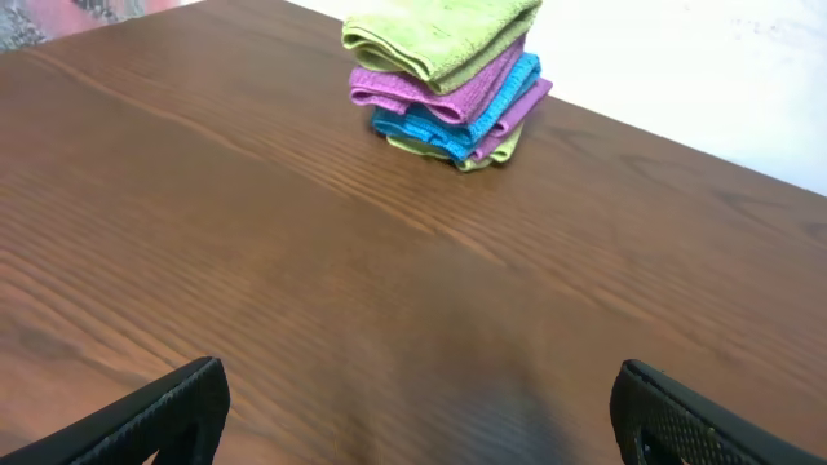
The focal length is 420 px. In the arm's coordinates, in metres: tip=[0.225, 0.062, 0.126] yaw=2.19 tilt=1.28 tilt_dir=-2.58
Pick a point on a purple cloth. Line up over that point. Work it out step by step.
Purple cloth: pixel (439, 94)
Where the gripper would land: below the image
Error right in the image: about 0.030 m
Error up in the image: about 0.268 m
Image right, in the arm's axes = (cos(yaw), sin(yaw)) = (cos(2.19), sin(2.19)) = (-0.580, 0.814)
Image up, in the arm's axes = (-sin(yaw), cos(yaw)) = (-0.814, -0.580)
Move = error right * image right + error up * image up = 0.030 * (-0.580, 0.814) + 0.268 * (-0.814, -0.580) = (-0.236, -0.131) m
Goal = tip + move = (0.225, 0.062) + (-0.236, -0.131) = (-0.011, -0.069) m
Length of the move = sqrt((-0.236)^2 + (-0.131)^2) = 0.270 m
Lined up already (within 0.02 m)? 0.270 >= 0.02, so no
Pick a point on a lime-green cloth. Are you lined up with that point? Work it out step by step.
Lime-green cloth: pixel (439, 31)
Where the gripper would land: below the image
Error right in the image: about 0.023 m
Error up in the image: about 0.303 m
Image right, in the arm's axes = (cos(yaw), sin(yaw)) = (cos(2.19), sin(2.19)) = (-0.580, 0.814)
Image up, in the arm's axes = (-sin(yaw), cos(yaw)) = (-0.814, -0.580)
Move = error right * image right + error up * image up = 0.023 * (-0.580, 0.814) + 0.303 * (-0.814, -0.580) = (-0.260, -0.157) m
Goal = tip + move = (0.225, 0.062) + (-0.260, -0.157) = (-0.035, -0.095) m
Length of the move = sqrt((-0.260)^2 + (-0.157)^2) = 0.304 m
Lined up (within 0.02 m)? 0.304 >= 0.02, so no
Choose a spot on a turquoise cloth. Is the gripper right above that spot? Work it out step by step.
Turquoise cloth: pixel (420, 127)
Where the gripper would land: below the image
Error right in the image: about 0.024 m
Error up in the image: about 0.292 m
Image right, in the arm's axes = (cos(yaw), sin(yaw)) = (cos(2.19), sin(2.19)) = (-0.580, 0.814)
Image up, in the arm's axes = (-sin(yaw), cos(yaw)) = (-0.814, -0.580)
Move = error right * image right + error up * image up = 0.024 * (-0.580, 0.814) + 0.292 * (-0.814, -0.580) = (-0.252, -0.150) m
Goal = tip + move = (0.225, 0.062) + (-0.252, -0.150) = (-0.027, -0.088) m
Length of the move = sqrt((-0.252)^2 + (-0.150)^2) = 0.293 m
Lined up (within 0.02 m)? 0.293 >= 0.02, so no
